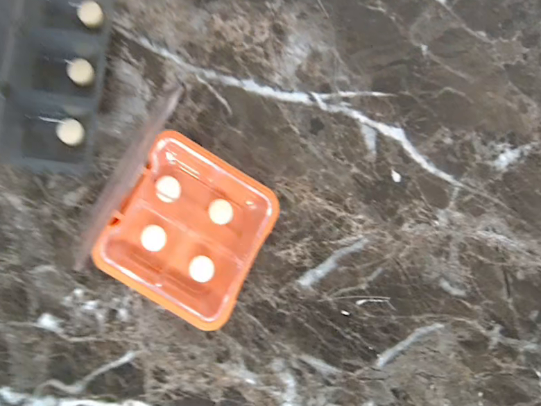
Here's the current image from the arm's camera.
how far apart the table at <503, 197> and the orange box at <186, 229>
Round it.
Approximately 18 cm.
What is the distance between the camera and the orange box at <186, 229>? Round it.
Approximately 21 cm.
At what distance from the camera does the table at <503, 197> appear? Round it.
Estimated at 27 cm.
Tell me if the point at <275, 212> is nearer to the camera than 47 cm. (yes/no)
Yes
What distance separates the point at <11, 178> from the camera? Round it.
Around 21 cm.
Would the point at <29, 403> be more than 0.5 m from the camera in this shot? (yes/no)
No
